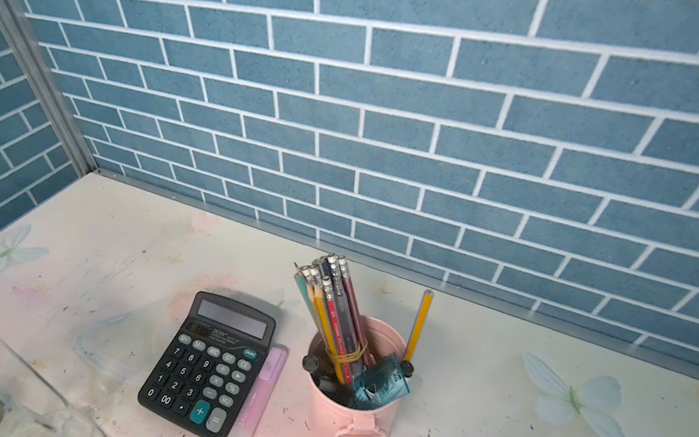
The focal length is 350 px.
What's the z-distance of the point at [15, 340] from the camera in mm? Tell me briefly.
418 mm.

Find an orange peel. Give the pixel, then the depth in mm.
I can't answer that: there isn't an orange peel in the photo.

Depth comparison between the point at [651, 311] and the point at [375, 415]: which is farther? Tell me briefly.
The more distant is the point at [651, 311].

